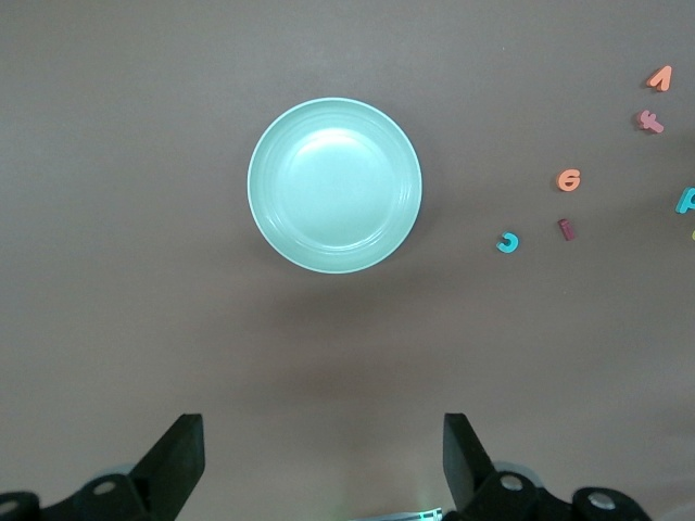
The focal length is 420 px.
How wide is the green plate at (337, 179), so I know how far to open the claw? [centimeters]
Approximately 19.6 centimeters.
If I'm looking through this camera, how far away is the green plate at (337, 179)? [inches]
Approximately 19.4 inches.
